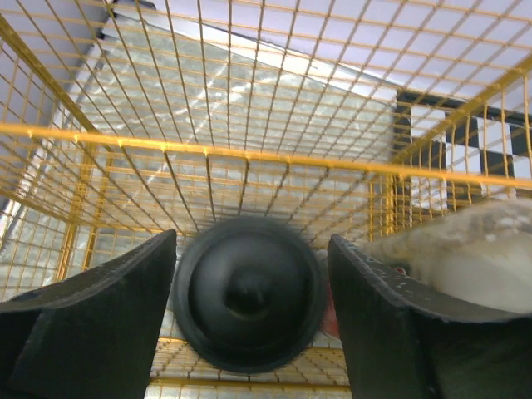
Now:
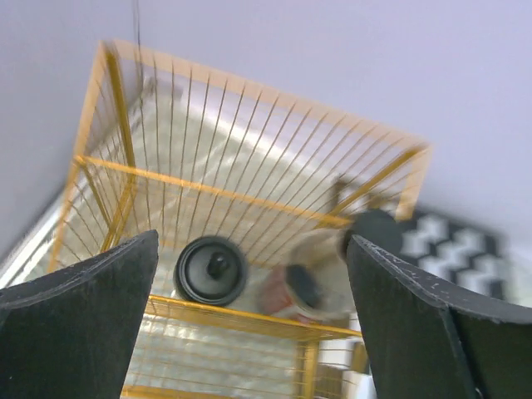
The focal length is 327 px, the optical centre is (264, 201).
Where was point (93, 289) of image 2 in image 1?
on the gripper
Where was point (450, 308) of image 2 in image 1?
on the gripper
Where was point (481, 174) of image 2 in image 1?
out of view
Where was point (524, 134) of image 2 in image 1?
out of view
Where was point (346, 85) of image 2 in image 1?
out of view
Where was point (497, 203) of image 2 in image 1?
out of view
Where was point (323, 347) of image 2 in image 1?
hidden
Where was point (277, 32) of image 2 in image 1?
out of view
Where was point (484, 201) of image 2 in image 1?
out of view
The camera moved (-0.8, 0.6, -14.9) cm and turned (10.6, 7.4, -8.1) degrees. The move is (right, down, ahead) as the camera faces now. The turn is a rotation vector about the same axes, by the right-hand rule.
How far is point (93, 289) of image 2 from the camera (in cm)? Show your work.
In image 1: it moves with the camera, so can't triangulate
Estimated depth ≈ 9.4 cm
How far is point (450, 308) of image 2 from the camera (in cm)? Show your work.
In image 1: it moves with the camera, so can't triangulate
Estimated depth ≈ 6.8 cm
